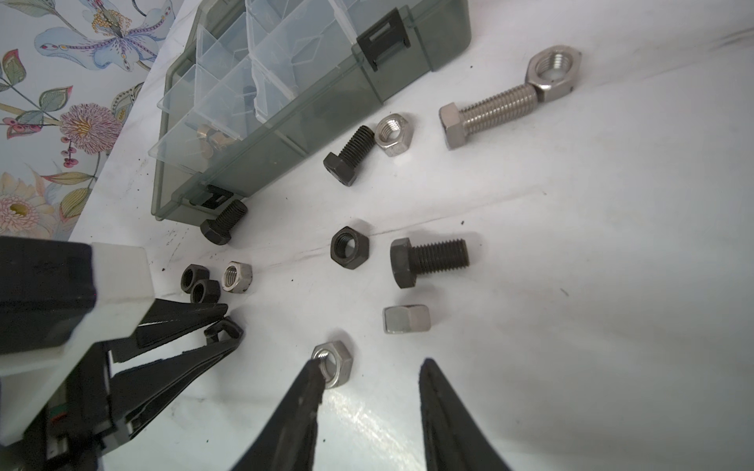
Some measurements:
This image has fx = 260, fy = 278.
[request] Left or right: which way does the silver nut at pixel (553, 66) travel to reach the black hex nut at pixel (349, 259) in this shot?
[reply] left
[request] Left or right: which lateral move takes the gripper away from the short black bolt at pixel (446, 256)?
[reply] left
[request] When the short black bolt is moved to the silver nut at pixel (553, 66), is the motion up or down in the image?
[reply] up
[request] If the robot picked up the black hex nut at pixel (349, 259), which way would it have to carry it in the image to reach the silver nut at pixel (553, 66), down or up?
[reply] up
